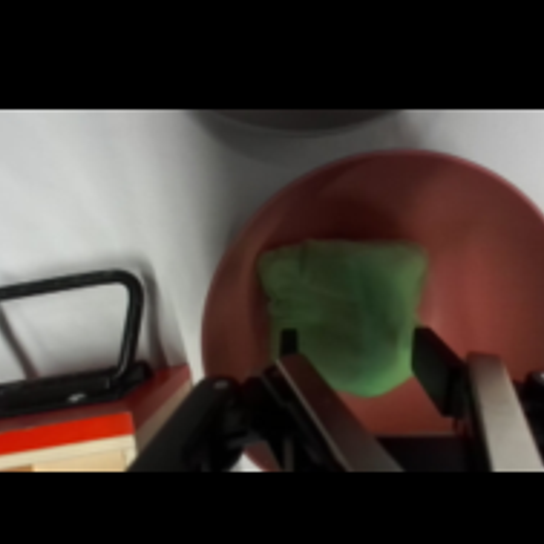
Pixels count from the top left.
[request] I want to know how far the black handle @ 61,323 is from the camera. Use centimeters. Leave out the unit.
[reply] 22.1
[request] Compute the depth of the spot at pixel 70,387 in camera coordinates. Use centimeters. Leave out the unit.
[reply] 17.4
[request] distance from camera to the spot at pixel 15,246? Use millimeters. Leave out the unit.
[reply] 214
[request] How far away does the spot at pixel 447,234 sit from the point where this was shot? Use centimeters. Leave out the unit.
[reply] 18.7
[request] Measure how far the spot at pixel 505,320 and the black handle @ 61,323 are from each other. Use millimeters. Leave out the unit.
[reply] 259
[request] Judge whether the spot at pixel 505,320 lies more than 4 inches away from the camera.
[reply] Yep
